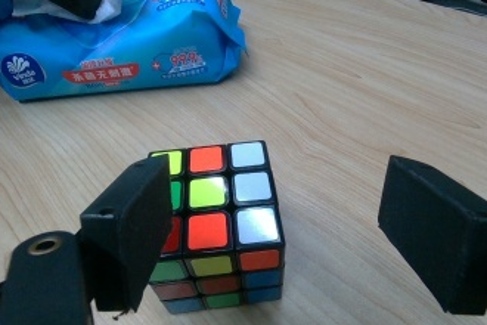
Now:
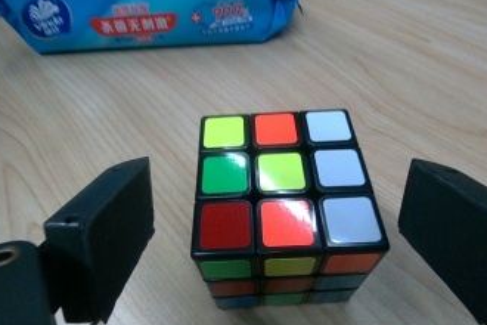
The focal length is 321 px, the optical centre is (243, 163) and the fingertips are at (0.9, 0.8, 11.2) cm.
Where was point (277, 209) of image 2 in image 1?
[201, 221]
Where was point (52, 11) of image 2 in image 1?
[24, 65]
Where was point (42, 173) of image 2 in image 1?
[18, 209]
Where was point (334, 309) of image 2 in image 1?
[268, 307]
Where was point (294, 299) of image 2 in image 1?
[232, 299]
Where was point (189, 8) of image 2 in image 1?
[149, 58]
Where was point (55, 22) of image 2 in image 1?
[29, 74]
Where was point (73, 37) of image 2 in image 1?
[47, 85]
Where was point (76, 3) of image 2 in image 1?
[49, 59]
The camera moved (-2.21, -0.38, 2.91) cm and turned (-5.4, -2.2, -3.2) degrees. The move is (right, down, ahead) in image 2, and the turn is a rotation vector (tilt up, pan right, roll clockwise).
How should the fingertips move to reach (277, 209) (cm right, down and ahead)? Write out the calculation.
In image 1: (201, 221)
Lens distortion: small
With the camera's turn undone = (201, 221) rotated by (5.4, 2.2, 3.2) degrees = (212, 188)
Disparity in x = 212 − 277 = -65 px
Pixels from centre = 212 − 243 = -31 px
Depth = (focal length × move right − pixels from centre × move ahead) ÷ disparity = (321 × (-2.21) − (-31) × 2.91) ÷ (-65) = (-709.41 − (-90.21)) ÷ (-65) = -619.2 ÷ (-65) = 9.5 cm
Right of the camera = (x − centre x) × depth ÷ focal length = (277 − 243) × 9.5 ÷ 321 = 1.0 cm
Down from the camera = (y − centre y) × depth ÷ focal length = (209 − 163) × 9.5 ÷ 321 = 1.4 cm
From the fingertips = (right, down, depth) − fingertips = (1.0, 1.4, 9.5) − (0.9, 0.8, 11.2) = (0.1, 0.6, -1.7) cm
Between the fingers? yes
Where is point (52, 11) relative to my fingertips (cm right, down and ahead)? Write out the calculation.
In image 1: (24, 65)
Lens distortion: small, but the shift is too small to rely on once the turn is undone
Estimated depth ≈ 21.6 cm
Right of the camera ≈ -13.0 cm
Down from the camera ≈ -10.4 cm
From the fingertips = (right, down, depth) − fingertips = (-13.0, -10.4, 21.6) − (0.9, 0.8, 11.2) = (-13.9, -11.2, 10.4) cm
Between the fingers? no
